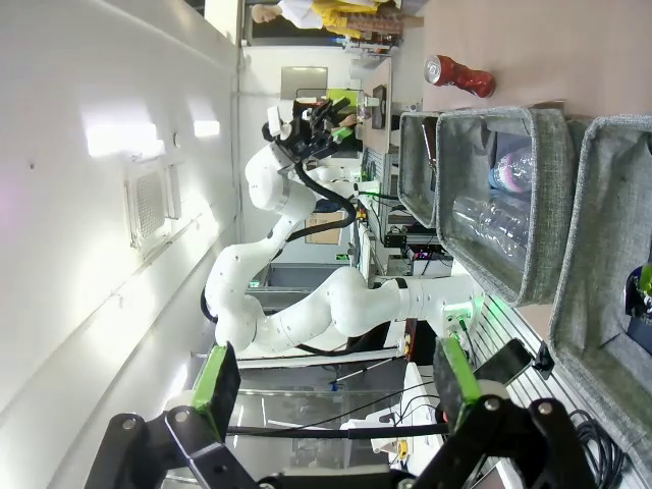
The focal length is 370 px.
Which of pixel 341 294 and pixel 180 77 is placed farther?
pixel 180 77

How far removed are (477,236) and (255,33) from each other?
20.132 ft

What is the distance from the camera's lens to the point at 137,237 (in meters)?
2.712

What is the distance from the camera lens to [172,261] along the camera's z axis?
3360mm

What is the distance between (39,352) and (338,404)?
2938 millimetres

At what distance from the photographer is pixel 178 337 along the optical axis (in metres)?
3.391

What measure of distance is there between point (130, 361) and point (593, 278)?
9.455ft

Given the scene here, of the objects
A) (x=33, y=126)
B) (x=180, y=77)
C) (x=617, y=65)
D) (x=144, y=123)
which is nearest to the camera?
(x=617, y=65)

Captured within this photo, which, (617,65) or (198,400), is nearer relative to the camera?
(198,400)

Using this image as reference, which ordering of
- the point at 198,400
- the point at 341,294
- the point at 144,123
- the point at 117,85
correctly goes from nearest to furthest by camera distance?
the point at 198,400
the point at 341,294
the point at 117,85
the point at 144,123

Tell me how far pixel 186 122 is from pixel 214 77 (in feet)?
4.252

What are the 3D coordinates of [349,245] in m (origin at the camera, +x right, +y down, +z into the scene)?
(0.216, -0.068, 3.348)

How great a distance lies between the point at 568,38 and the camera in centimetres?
32.7

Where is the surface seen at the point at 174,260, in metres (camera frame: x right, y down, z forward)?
(-1.497, 0.077, 3.423)

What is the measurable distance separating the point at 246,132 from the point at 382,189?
398.1 centimetres

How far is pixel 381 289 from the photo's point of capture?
1.004 meters

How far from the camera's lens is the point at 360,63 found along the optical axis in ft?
17.717

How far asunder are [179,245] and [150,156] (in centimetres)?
101.4

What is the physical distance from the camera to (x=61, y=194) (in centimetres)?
175.1

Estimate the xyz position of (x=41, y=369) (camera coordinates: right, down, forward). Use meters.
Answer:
(-1.525, 0.625, 1.470)

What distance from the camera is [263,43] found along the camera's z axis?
531.7 cm

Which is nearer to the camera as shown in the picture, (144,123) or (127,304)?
(127,304)

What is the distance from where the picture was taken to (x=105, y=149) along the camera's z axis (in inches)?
87.33
